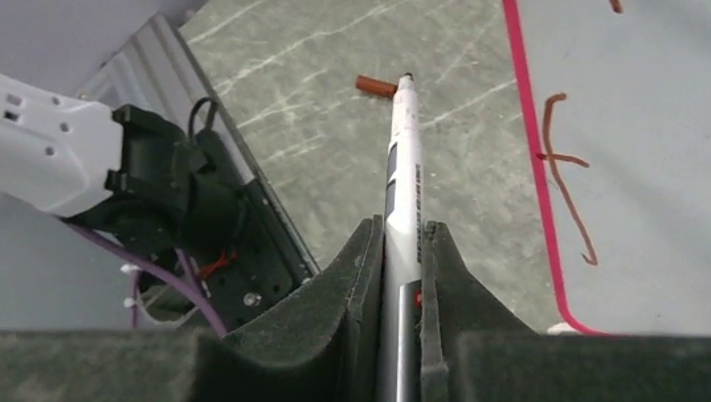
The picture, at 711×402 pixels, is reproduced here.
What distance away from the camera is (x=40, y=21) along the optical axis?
62.6 cm

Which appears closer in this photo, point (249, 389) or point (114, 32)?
point (249, 389)

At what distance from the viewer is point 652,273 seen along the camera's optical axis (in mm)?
279

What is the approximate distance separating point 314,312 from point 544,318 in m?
0.317

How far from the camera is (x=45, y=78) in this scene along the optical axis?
2.214 ft

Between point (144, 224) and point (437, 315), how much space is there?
1.176 feet

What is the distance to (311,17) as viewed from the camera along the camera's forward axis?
55.9 cm

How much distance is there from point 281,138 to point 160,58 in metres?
0.211

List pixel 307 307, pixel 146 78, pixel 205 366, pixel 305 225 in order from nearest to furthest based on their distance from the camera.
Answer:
pixel 205 366 < pixel 307 307 < pixel 305 225 < pixel 146 78

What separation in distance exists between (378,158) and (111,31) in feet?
1.265

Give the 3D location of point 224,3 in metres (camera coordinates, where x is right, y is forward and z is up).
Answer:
(-0.141, 0.631, 0.215)

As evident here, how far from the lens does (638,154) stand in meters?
0.231

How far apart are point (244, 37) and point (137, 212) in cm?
26.2

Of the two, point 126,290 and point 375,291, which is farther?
point 126,290

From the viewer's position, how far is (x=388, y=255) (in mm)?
130

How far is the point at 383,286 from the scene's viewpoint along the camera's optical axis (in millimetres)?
123

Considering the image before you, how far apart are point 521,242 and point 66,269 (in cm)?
45.7

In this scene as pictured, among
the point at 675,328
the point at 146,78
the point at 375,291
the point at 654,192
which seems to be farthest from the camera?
the point at 146,78

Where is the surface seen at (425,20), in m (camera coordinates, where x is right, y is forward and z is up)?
(0.062, 0.491, 0.158)

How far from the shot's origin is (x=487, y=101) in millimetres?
438

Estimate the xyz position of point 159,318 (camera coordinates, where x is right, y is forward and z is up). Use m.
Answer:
(-0.167, 0.530, -0.100)

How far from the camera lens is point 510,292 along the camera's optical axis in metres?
0.387

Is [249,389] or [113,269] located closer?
[249,389]
